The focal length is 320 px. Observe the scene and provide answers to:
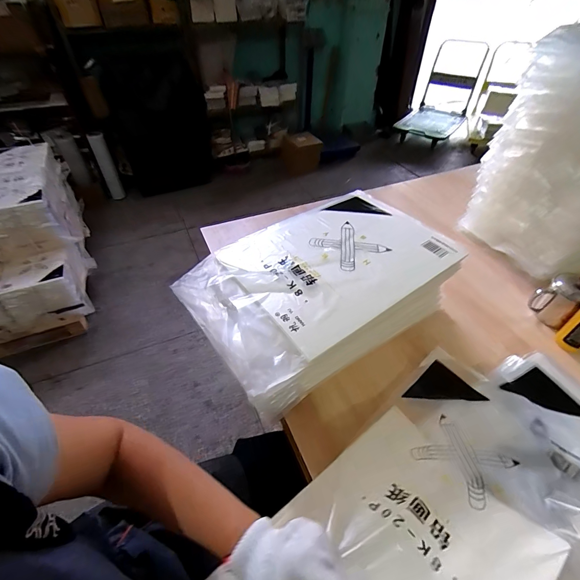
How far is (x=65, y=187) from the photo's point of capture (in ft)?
5.728

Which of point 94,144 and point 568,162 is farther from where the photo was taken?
point 94,144

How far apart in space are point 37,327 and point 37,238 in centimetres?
39.1

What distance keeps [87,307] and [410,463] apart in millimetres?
1520

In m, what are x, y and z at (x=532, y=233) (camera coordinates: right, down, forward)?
(0.572, -0.133, 0.767)

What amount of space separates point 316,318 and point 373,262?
16.3 centimetres

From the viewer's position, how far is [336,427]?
530 millimetres

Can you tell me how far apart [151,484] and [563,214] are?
0.892 meters

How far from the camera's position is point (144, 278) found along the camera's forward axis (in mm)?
1800

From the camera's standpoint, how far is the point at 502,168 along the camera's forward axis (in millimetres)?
781

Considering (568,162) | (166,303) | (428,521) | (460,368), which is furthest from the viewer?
(166,303)

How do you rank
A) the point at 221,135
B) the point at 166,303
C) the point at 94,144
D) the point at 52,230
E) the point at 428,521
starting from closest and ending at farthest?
1. the point at 428,521
2. the point at 52,230
3. the point at 166,303
4. the point at 94,144
5. the point at 221,135

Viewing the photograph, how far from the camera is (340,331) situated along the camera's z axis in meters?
0.460

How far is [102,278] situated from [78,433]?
5.420ft

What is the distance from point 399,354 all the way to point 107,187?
2.405 meters

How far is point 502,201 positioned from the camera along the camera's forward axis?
2.681ft

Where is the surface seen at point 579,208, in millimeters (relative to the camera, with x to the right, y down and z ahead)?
(587, -166, 659)

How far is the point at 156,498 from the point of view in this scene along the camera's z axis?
33.2 centimetres

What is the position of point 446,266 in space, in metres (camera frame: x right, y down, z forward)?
(0.266, -0.040, 0.552)

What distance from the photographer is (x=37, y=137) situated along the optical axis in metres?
1.954

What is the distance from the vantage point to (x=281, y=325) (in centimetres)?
46.0

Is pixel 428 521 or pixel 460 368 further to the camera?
pixel 460 368
